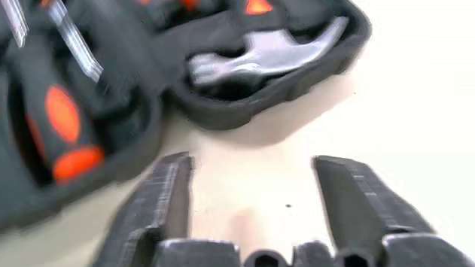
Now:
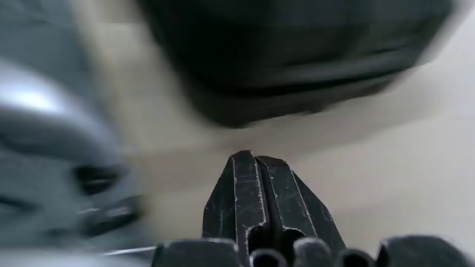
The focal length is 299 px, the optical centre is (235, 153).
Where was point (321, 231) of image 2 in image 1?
on the gripper
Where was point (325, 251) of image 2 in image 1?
on the gripper
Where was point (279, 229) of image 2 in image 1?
moved
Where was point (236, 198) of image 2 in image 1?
on the gripper
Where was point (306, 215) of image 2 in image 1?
on the gripper
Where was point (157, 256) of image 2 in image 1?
on the gripper
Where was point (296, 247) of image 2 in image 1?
on the gripper
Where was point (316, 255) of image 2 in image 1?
on the gripper
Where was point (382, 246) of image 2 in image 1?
on the gripper
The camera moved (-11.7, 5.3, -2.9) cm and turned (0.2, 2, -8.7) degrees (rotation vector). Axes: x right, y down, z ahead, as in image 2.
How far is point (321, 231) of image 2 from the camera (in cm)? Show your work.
In image 1: it moves with the camera, so can't triangulate
Depth ~ 6.4 cm
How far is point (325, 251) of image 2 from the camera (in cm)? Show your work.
In image 1: it moves with the camera, so can't triangulate
Depth ~ 6.1 cm
